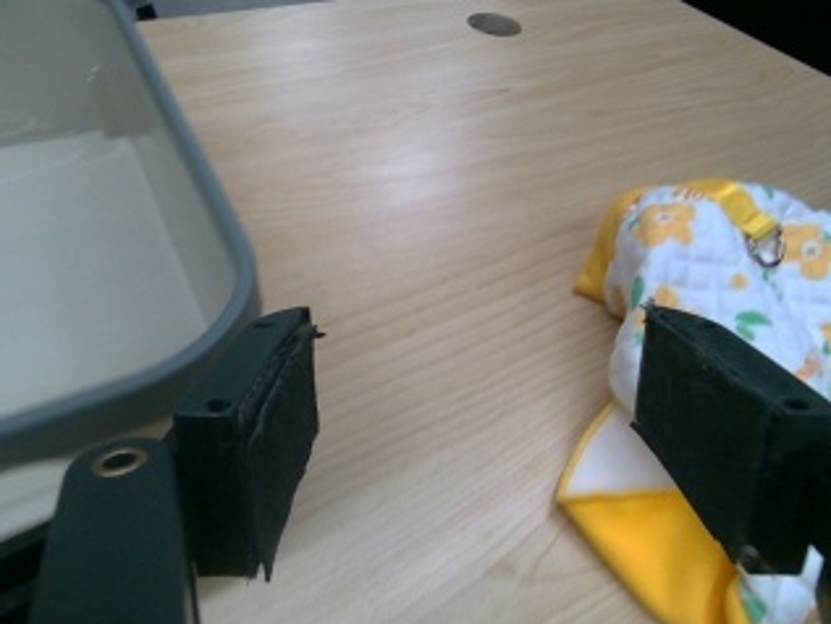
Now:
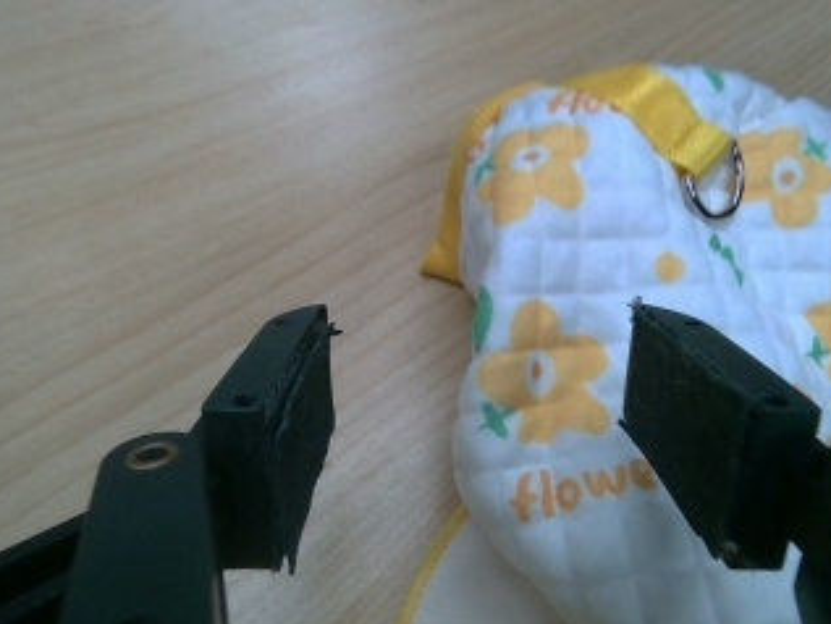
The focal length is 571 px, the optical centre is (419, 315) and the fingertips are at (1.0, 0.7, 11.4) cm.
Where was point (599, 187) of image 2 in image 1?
[701, 236]
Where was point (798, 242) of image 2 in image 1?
[816, 287]
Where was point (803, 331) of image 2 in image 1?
[818, 337]
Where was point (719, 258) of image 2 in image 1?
[768, 285]
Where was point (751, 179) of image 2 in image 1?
[788, 249]
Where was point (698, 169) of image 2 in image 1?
[757, 236]
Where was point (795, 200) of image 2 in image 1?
[815, 264]
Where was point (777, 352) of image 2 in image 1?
[802, 347]
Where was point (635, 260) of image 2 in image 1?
[720, 276]
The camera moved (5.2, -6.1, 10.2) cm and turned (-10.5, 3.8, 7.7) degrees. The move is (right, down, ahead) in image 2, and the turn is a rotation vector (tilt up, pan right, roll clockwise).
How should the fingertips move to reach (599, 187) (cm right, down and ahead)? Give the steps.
Match in image 1: (701, 236)
Lens distortion: small
Corrected for the turn = (701, 236) rotated by (10.5, -3.8, -7.7) degrees = (647, 94)
Parallax in y = 94 - 187 = -93 px
Pixels from centre = 94 - 315 = -221 px
Depth = (focal length * move down - pixels from centre * move ahead) / parallax = (571 * (-6.1) - (-221) * 10.2) / (-93) = (-3483.1 - (-2254.2)) / (-93) = -1228.9 / (-93) = 13.2 cm
Right of the camera = (x - centre x) * depth / focal length = (599 - 419) * 13.2 / 571 = 4.2 cm
Down from the camera = (y - centre y) * depth / focal length = (187 - 315) * 13.2 / 571 = -3.0 cm
From the fingertips = (right, down, depth) - fingertips = (4.2, -3.0, 13.2) - (1.0, 0.7, 11.4) = (3.2, -3.7, 1.8) cm
Would the fingertips close on that exact spot? no
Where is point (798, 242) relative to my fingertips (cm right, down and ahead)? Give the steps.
Match in image 1: (816, 287)
Lens distortion: small
Corrected for the turn = (816, 287) rotated by (10.5, -3.8, -7.7) degrees = (760, 133)
Parallax in y = 133 - 242 = -109 px
Pixels from centre = 133 - 315 = -182 px
Depth = (focal length * move down - pixels from centre * move ahead) / parallax = (571 * (-6.1) - (-182) * 10.2) / (-109) = (-3483.1 - (-1856.4)) / (-109) = -1626.7 / (-109) = 14.9 cm
Right of the camera = (x - centre x) * depth / focal length = (798 - 419) * 14.9 / 571 = 9.9 cm
Down from the camera = (y - centre y) * depth / focal length = (242 - 315) * 14.9 / 571 = -1.9 cm
From the fingertips = (right, down, depth) - fingertips = (9.9, -1.9, 14.9) - (1.0, 0.7, 11.4) = (8.9, -2.6, 3.5) cm
Would the fingertips close on that exact spot? no
